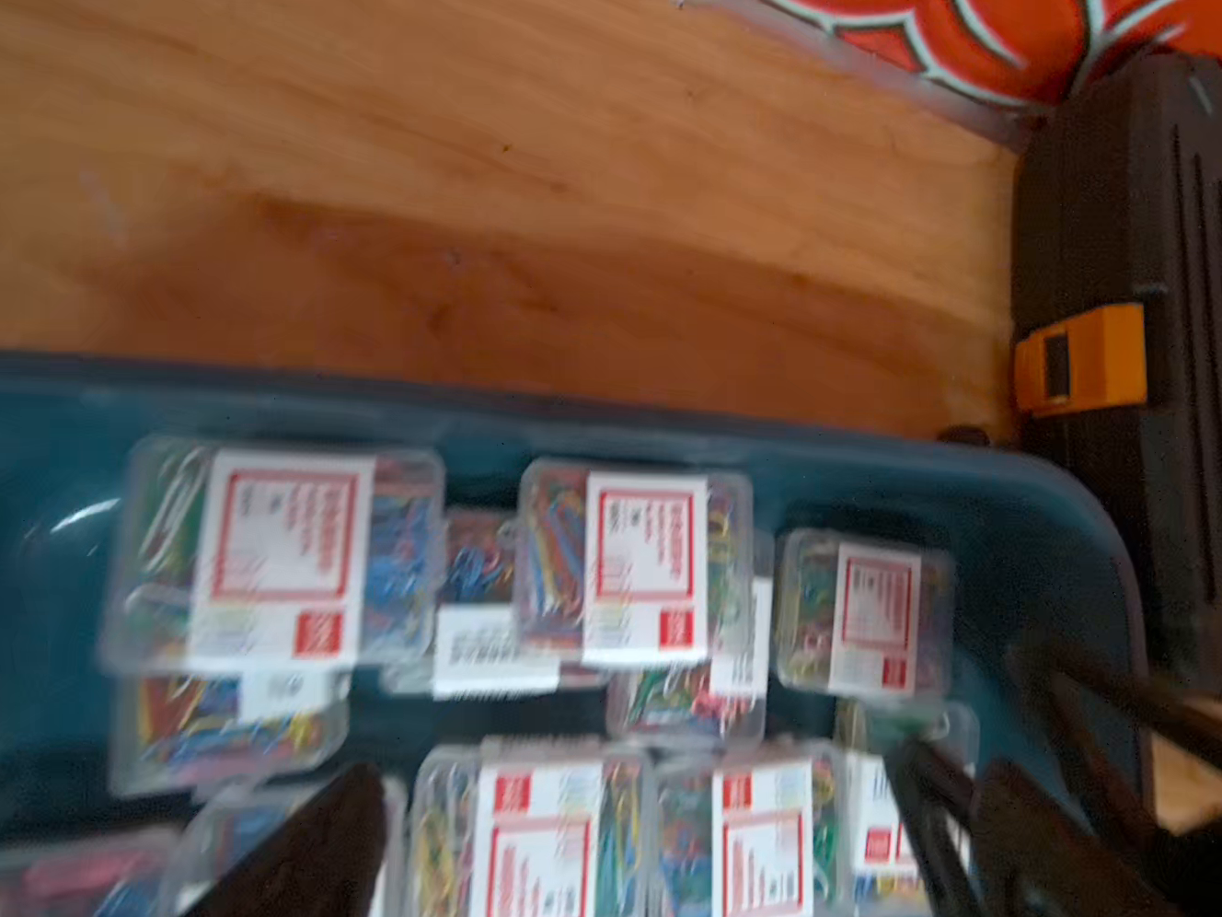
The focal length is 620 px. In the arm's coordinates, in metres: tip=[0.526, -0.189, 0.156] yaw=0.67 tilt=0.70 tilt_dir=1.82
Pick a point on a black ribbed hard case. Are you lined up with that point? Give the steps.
Black ribbed hard case: pixel (1217, 388)
Where the gripper would land if lowered straight down: (570, 671)
Gap right in the image ≈ 0.241 m
Gap up in the image ≈ 0.090 m
Image right, in the arm's axes = (cos(yaw), sin(yaw)) = (cos(0.67), sin(0.67)) = (0.784, 0.621)
Image up, in the arm's axes = (-sin(yaw), cos(yaw)) = (-0.621, 0.784)
Move = gap right × image right + gap up × image up = 0.241 × (0.784, 0.621) + 0.090 × (-0.621, 0.784) = (0.133, 0.220) m
Goal = tip + move = (0.526, -0.189) + (0.133, 0.220) = (0.659, 0.031) m
Length of the move = √(0.133² + 0.220²) = 0.257 m
Lined up (within 0.02 m)? 0.257 ≥ 0.02, so no
